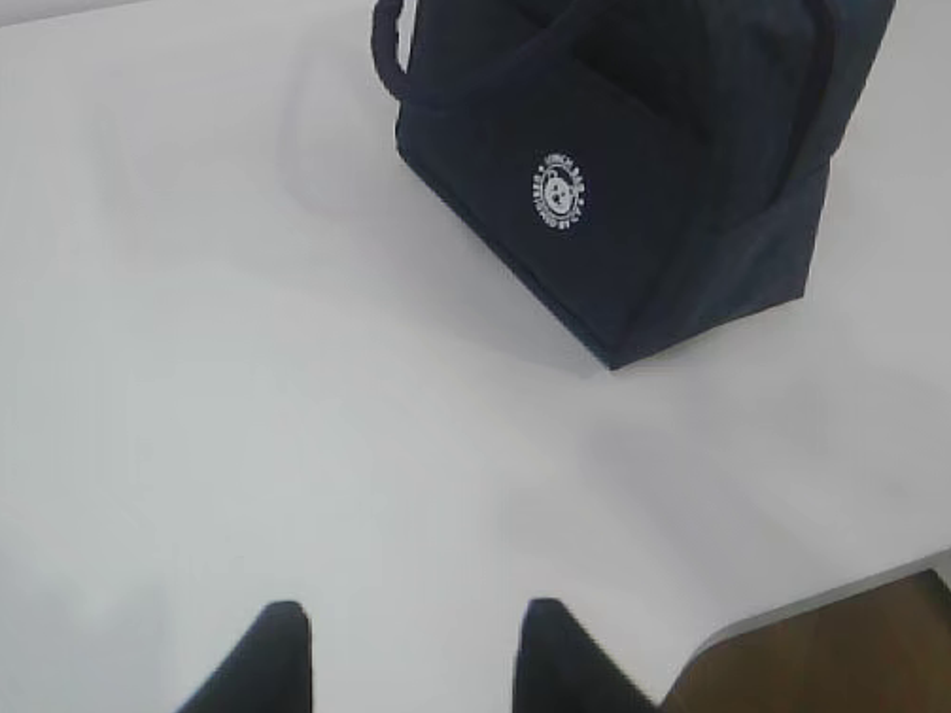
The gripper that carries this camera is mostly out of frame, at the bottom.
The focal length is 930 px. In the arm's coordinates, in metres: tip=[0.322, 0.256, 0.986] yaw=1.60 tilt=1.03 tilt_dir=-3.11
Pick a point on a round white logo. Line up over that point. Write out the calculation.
Round white logo: at (562, 193)
Where the gripper would land: below the picture
Gap right in the picture: about 0.071 m
Gap up in the picture: about 0.301 m
Picture right, in the arm's axes = (cos(yaw), sin(yaw)) = (cos(1.60), sin(1.60)) = (-0.029, 1.000)
Picture up, in the arm's axes = (-sin(yaw), cos(yaw)) = (-1.000, -0.029)
Move = gap right * picture right + gap up * picture up = 0.071 * (-0.029, 1.000) + 0.301 * (-1.000, -0.029) = (-0.303, 0.062) m
Target = tip + move = (0.322, 0.256) + (-0.303, 0.062) = (0.019, 0.318) m
Distance to move = sqrt((-0.303)^2 + 0.062^2) = 0.309 m
Lined up before moving (within 0.02 m)? 0.309 >= 0.02, so no
